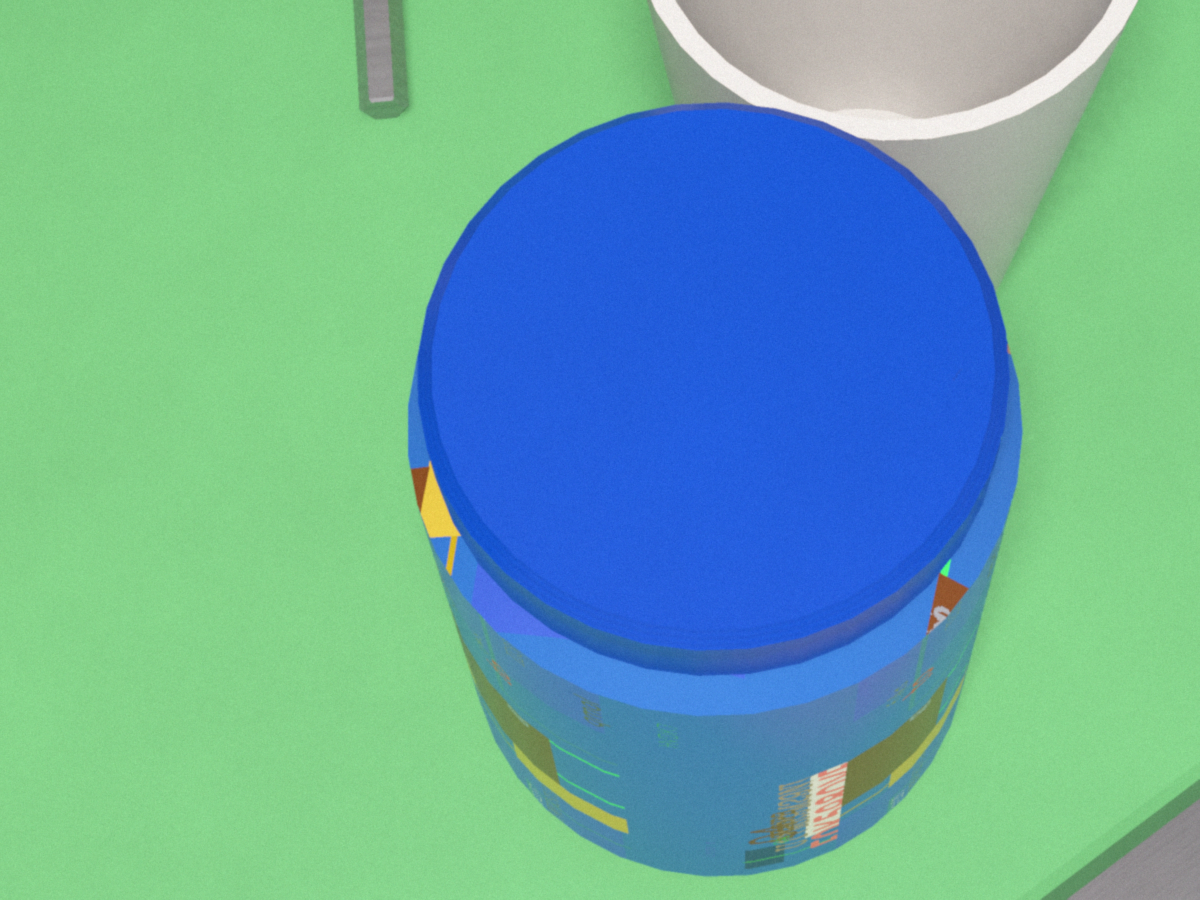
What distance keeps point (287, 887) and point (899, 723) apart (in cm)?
11.5

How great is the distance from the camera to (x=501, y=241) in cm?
36.3

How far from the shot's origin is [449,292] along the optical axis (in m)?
0.36

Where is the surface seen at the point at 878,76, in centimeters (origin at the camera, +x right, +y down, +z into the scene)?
(4.8, -6.4, 48.9)

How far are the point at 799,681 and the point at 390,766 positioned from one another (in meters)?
0.12

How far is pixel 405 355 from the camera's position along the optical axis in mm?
490

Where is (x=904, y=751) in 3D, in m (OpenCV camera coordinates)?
(0.045, 0.044, 0.418)

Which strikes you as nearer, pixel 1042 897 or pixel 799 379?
pixel 799 379

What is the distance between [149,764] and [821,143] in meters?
0.17

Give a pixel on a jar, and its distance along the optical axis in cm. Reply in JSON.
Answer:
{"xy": [715, 479], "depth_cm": 35.0}

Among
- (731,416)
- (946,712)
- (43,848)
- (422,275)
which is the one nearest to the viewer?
(731,416)

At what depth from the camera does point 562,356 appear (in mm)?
357

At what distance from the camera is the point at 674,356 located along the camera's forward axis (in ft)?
1.17

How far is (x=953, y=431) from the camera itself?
35.1 centimetres

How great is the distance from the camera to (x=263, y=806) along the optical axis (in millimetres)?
463

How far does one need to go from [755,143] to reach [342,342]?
143 millimetres

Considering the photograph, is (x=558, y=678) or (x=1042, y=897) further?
(x=1042, y=897)

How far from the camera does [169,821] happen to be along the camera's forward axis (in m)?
0.46
